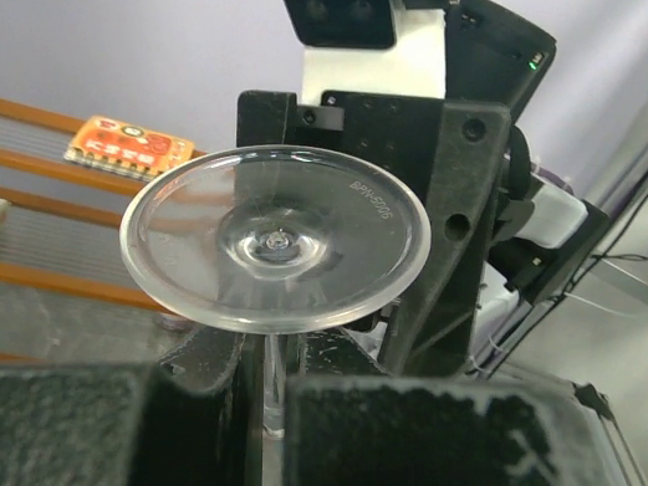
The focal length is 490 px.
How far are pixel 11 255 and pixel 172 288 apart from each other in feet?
1.633

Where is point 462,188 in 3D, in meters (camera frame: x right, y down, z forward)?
(0.044, -0.018, 0.158)

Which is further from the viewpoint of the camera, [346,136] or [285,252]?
[346,136]

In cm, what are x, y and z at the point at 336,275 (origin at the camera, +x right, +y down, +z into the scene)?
(0.3, 0.7, 10.7)

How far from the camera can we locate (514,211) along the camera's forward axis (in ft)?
0.995

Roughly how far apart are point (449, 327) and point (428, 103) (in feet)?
0.265

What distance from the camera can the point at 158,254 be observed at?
0.109 meters

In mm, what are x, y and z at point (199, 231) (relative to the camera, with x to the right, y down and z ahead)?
(-30, -3, 117)

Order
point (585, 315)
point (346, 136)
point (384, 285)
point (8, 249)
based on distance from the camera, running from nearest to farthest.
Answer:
point (384, 285), point (346, 136), point (8, 249), point (585, 315)

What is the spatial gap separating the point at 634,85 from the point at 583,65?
3.28 inches

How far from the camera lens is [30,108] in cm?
46.4

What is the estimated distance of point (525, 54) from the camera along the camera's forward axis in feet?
0.763

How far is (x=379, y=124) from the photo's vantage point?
0.600ft

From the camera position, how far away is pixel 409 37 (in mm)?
182

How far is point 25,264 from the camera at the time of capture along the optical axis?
1.630 feet

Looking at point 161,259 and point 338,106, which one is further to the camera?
point 338,106

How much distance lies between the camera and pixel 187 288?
0.101m

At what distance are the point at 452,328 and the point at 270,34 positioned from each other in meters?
0.557

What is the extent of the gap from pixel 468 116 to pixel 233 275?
9.8cm

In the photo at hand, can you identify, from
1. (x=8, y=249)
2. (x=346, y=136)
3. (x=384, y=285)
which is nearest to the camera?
(x=384, y=285)

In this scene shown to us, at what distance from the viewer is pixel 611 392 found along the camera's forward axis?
1.046 meters

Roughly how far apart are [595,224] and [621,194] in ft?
0.853

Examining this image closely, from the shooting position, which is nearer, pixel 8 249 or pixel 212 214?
pixel 212 214
